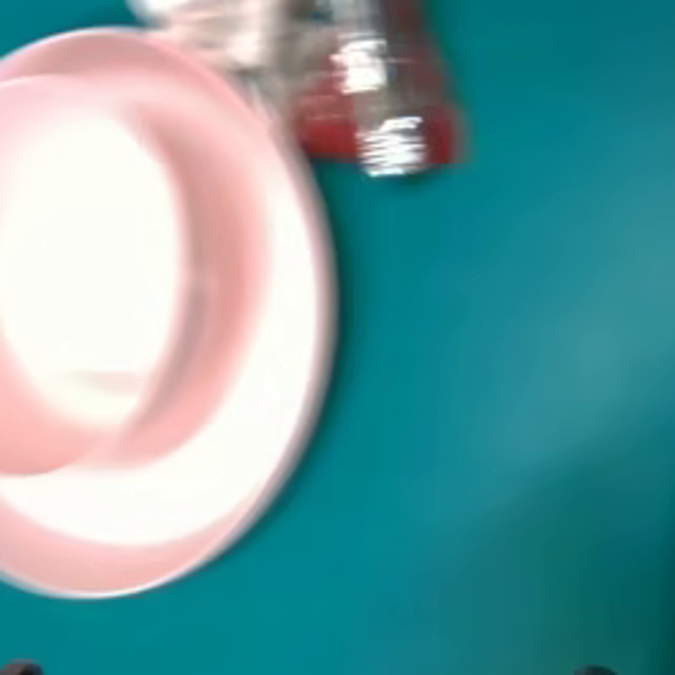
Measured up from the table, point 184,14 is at three centimetres.
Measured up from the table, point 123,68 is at three centimetres.
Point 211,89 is three centimetres above the table.
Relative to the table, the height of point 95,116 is four centimetres.
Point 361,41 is three centimetres above the table.
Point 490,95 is zero centimetres above the table.
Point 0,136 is four centimetres above the table.
